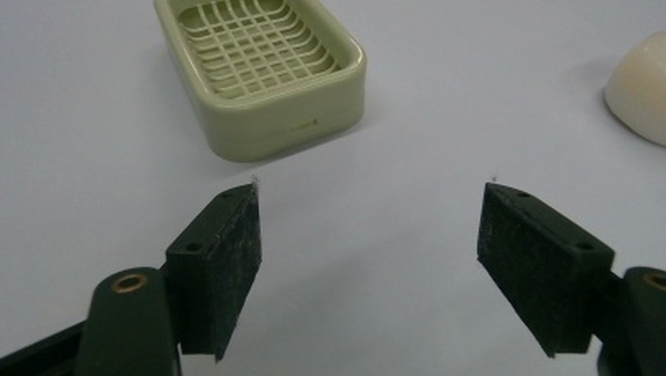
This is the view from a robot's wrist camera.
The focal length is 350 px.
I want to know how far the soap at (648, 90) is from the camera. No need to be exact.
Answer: Around 18 cm
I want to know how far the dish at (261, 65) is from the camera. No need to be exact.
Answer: Around 19 cm
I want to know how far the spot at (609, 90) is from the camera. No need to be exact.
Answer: Around 20 cm
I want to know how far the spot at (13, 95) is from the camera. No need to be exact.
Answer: Around 19 cm
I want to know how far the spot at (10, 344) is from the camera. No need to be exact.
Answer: Around 12 cm
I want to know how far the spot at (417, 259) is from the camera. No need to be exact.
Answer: Around 15 cm
